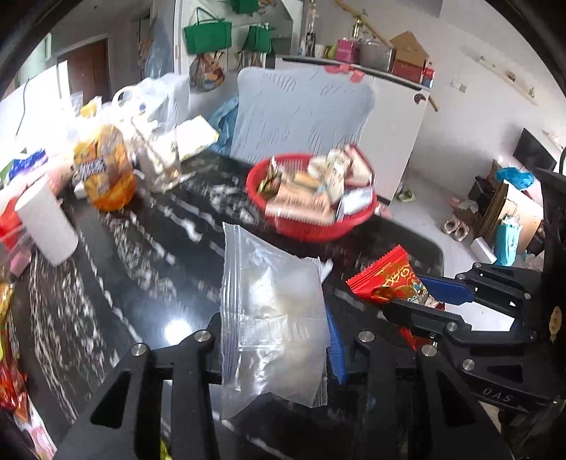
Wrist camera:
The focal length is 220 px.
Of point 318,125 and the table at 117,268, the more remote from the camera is point 318,125.
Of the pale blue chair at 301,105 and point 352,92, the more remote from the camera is the pale blue chair at 301,105.
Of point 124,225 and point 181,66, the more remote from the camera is point 181,66.
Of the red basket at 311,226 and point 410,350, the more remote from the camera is the red basket at 311,226.
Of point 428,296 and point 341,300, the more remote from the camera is point 341,300.
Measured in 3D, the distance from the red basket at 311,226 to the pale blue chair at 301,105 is forty-nine centimetres.
